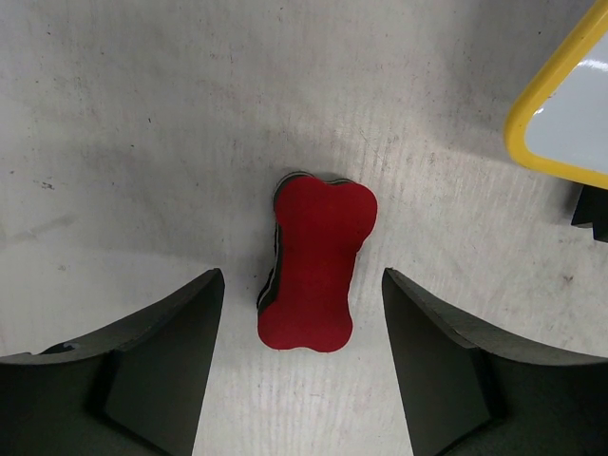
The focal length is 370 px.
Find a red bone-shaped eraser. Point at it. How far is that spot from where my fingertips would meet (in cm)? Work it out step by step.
Where the fingertips would meet: at (301, 276), depth ≈ 14.9 cm
Red bone-shaped eraser: at (313, 266), depth ≈ 14.1 cm
Forward = object depth - fingertip depth = 14.1 - 14.9 = -0.8 cm
Right of the fingertips ≈ 0.5 cm
Down from the fingertips ≈ -0.5 cm
Total distance = sqrt(forward^2 + right^2 + down^2) = sqrt((-0.8)^2 + 0.5^2 + (-0.5)^2) = 1.1 cm
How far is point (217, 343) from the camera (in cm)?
16.7
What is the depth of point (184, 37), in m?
0.130
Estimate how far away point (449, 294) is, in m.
0.178
